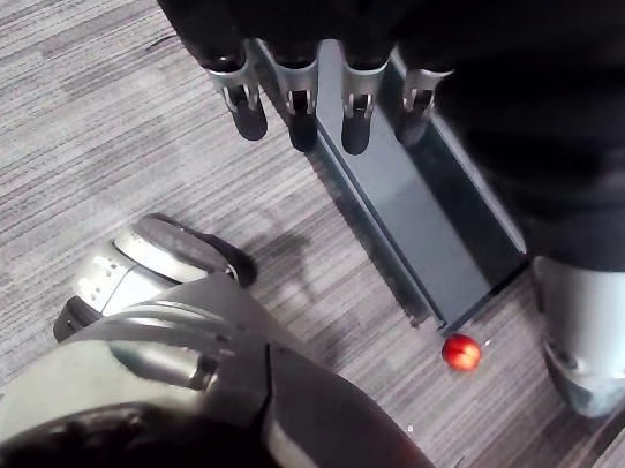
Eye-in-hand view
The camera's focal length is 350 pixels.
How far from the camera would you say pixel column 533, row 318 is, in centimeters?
~69.6 cm.
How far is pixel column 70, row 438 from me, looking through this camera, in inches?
~4.1 in.
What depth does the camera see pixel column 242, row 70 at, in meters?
~0.120 m.
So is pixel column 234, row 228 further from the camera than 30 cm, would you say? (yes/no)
Yes.
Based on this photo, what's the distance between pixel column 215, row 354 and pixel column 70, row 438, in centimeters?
~4.7 cm.
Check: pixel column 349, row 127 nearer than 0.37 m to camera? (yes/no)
Yes.
